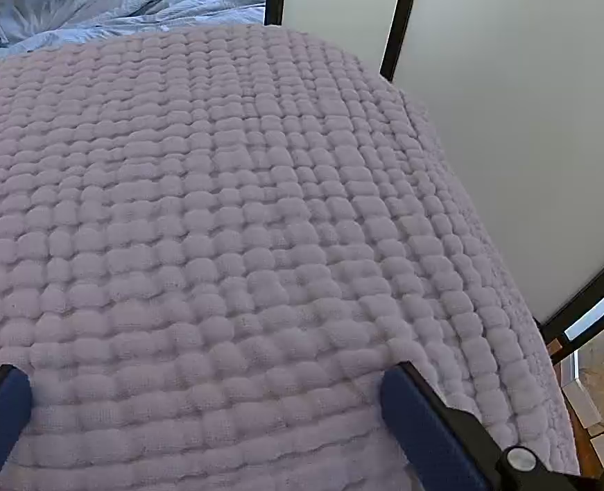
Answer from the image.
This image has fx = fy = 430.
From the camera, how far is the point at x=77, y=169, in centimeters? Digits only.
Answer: 13.6
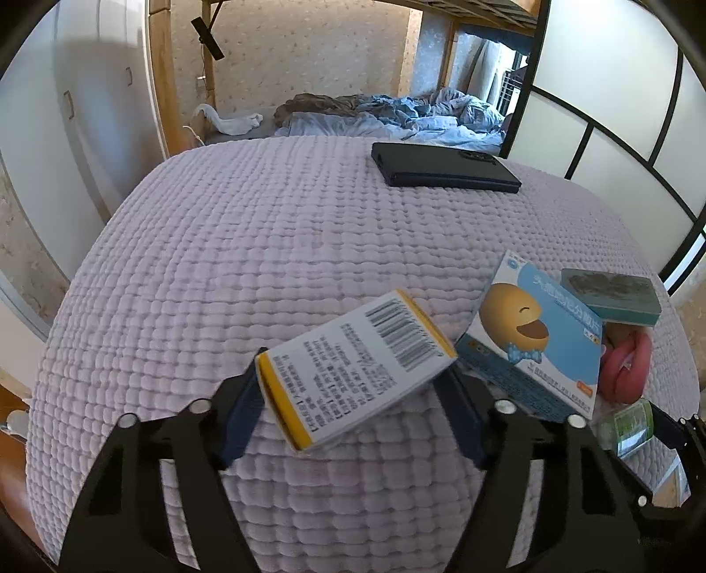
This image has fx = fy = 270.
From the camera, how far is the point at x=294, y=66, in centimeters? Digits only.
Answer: 154.0
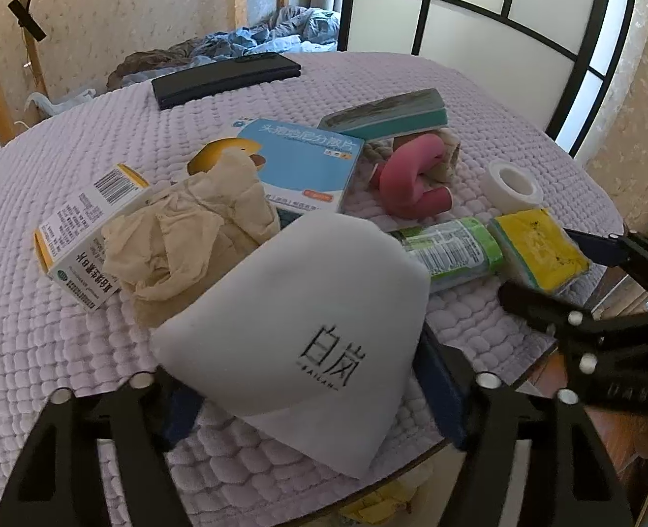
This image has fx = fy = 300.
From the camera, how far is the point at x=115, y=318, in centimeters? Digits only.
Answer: 10.9
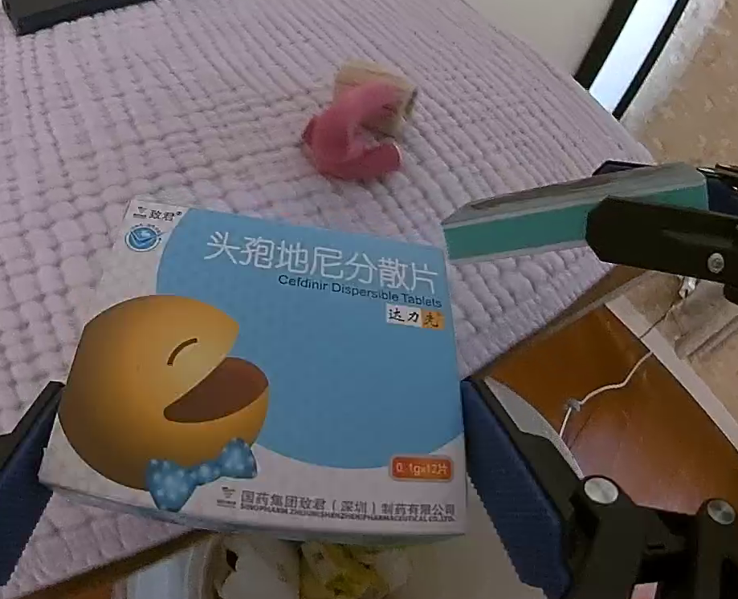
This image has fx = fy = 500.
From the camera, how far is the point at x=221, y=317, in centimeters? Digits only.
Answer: 9.7
